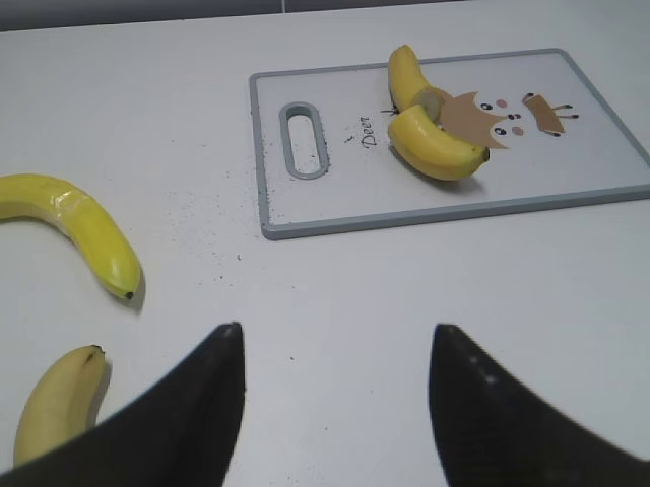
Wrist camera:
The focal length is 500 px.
1. hey which is further back, pixel (84, 64) or pixel (592, 297)
Reply in plain English.
My answer is pixel (84, 64).
2. hey which is further back, pixel (498, 58) or pixel (160, 269)
Reply in plain English.
My answer is pixel (498, 58).
3. Which one is closer to the lens, pixel (38, 342) or the board at (306, 203), in this image? Reply in plain English.
Should be pixel (38, 342).
4. Find the depth of pixel (527, 257). In centimetres, please. Reply in plain English.
It's roughly 39.5cm from the lens.
5. Compute the depth of pixel (459, 292) in camera coordinates. In centimetres, please. Reply in plain English.
Around 37.6cm.
